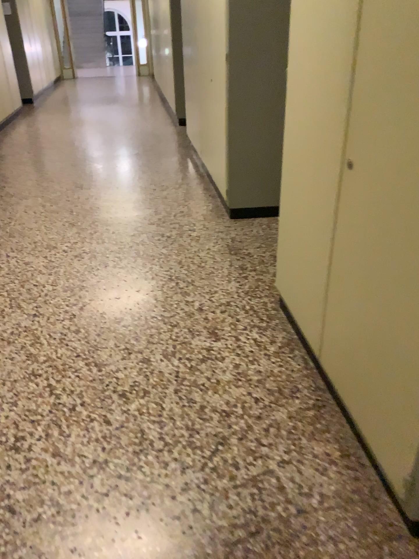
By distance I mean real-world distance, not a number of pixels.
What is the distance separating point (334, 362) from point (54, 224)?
2.67 meters

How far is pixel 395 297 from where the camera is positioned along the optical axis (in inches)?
49.0

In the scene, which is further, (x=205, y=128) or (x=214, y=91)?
(x=205, y=128)

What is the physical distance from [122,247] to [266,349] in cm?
150

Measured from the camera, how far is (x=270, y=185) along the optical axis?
3.48 m

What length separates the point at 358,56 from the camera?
4.31ft

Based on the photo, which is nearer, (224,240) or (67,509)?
(67,509)

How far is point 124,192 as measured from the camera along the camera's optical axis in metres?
4.30

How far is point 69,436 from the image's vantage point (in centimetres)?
175

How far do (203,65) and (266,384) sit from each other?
296 cm

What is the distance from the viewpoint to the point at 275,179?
135 inches

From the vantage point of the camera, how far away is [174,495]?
152cm

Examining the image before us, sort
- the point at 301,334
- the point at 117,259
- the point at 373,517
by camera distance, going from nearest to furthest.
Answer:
the point at 373,517, the point at 301,334, the point at 117,259

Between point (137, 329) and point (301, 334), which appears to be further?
point (137, 329)

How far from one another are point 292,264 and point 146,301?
90cm

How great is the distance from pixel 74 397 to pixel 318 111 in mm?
1482

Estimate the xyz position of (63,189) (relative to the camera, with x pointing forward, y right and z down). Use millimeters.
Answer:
(4402, -1385, -795)

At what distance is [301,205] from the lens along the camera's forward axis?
1.93 meters

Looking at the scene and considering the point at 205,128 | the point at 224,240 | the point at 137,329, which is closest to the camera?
the point at 137,329

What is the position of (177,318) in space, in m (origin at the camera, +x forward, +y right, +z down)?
(2.44, -0.17, 0.24)

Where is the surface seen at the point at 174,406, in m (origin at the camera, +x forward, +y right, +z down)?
(1.88, -0.14, 0.54)

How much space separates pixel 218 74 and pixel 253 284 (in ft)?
5.63

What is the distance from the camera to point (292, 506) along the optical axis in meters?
1.46
